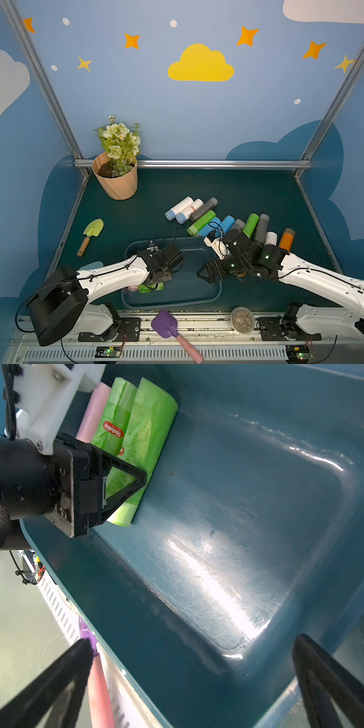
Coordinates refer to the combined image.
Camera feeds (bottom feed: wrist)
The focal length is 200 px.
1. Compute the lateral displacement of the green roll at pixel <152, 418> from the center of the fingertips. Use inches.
1.5 inches to the left, more or less.
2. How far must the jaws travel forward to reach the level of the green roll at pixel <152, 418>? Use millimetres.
Looks like 184 millimetres.
